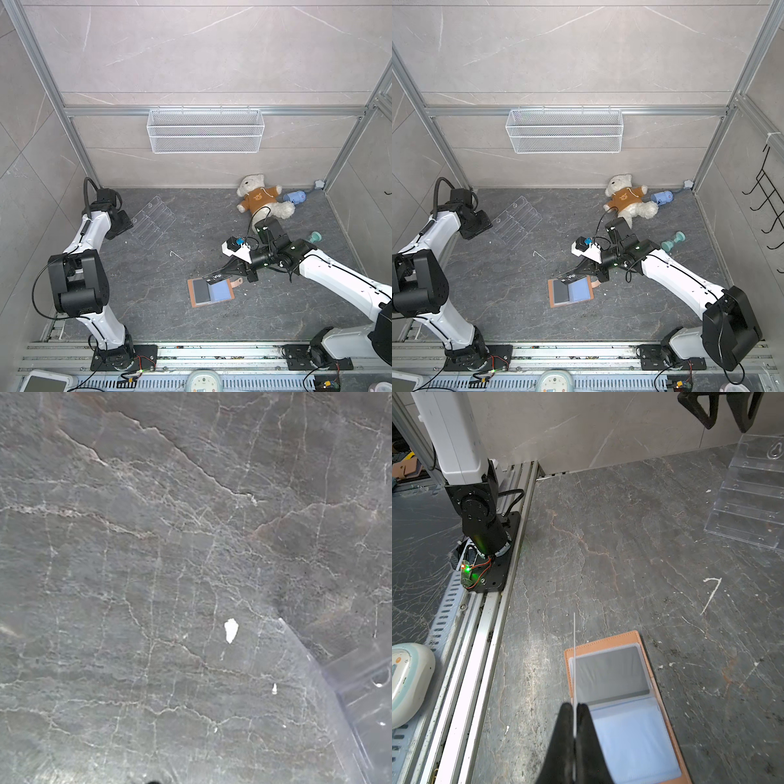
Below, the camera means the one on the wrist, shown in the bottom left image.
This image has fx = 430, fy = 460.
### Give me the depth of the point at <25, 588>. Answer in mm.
206 mm

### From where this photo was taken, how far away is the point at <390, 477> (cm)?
19.2 cm

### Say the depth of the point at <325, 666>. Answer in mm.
203 mm

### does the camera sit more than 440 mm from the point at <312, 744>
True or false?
false

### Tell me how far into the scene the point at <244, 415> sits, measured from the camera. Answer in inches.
7.6 in

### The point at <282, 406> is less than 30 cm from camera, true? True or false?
true

